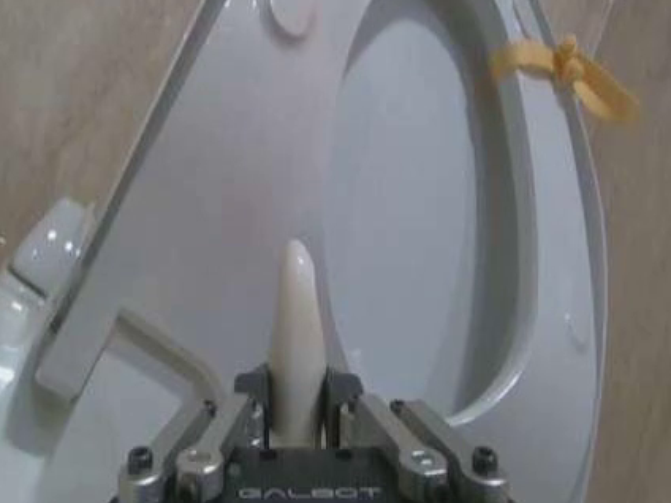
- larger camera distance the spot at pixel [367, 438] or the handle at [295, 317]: the handle at [295, 317]
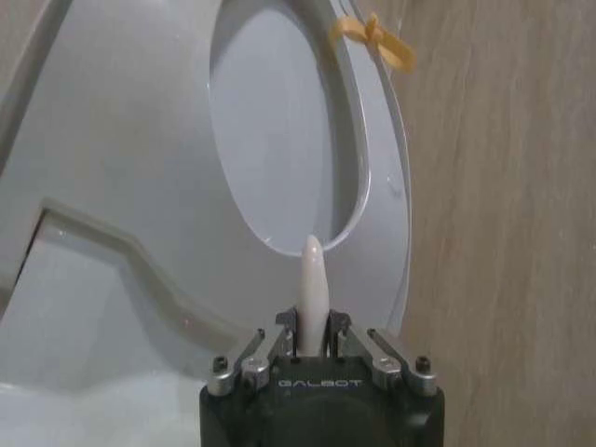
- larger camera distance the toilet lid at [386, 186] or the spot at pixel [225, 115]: the toilet lid at [386, 186]
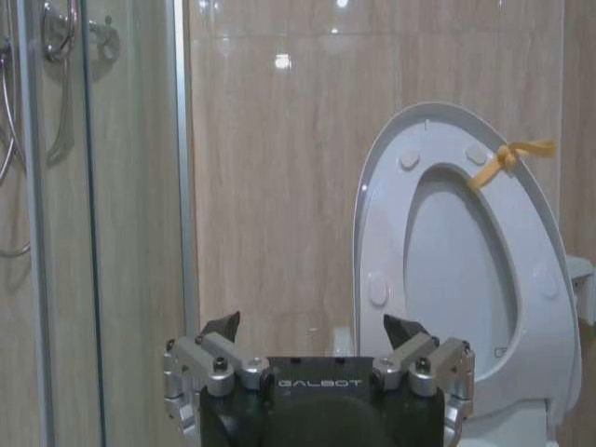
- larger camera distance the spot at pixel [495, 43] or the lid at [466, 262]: the spot at pixel [495, 43]
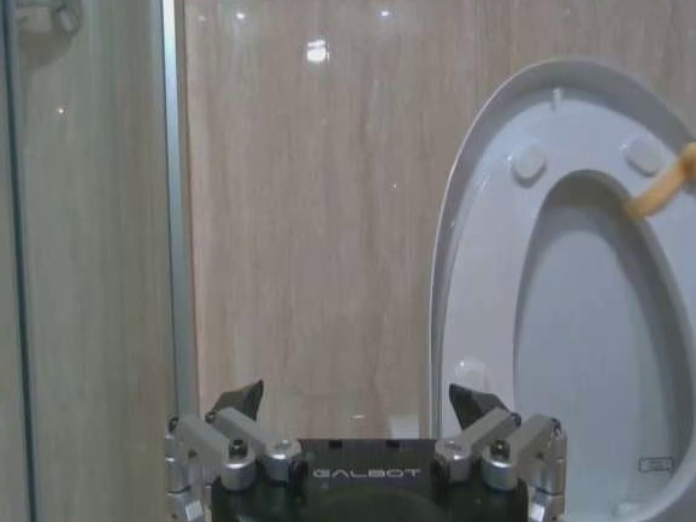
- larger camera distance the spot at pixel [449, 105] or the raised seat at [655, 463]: the spot at pixel [449, 105]
